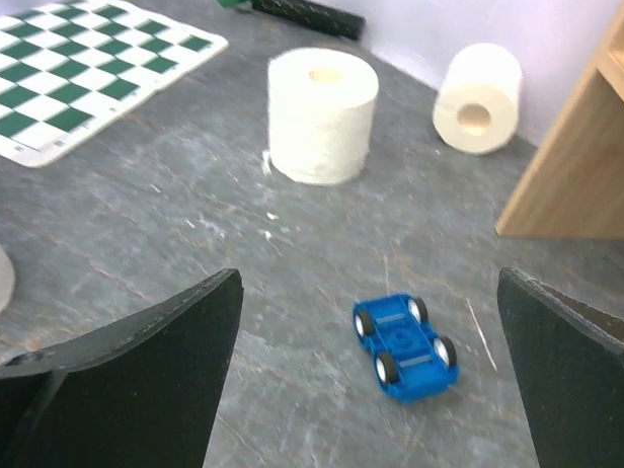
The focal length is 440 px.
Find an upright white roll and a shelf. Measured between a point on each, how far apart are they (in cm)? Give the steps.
Upright white roll: at (322, 114), depth ~ 41.6 cm
Shelf: at (595, 175), depth ~ 41.9 cm
Gap across the image ~ 26.8 cm
Depth gap = 41.9 - 41.6 = 0.3 cm
Straight-line distance = sqrt(gap across the image**2 + depth gap**2) = sqrt(26.8**2 + 0.3**2) = 26.8 cm
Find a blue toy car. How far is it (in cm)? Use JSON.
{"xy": [404, 347], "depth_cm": 34.0}
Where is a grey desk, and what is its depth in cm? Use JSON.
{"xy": [149, 215], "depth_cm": 41.8}
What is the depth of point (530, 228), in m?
0.47
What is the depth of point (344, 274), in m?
0.41
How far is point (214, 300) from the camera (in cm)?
12.2
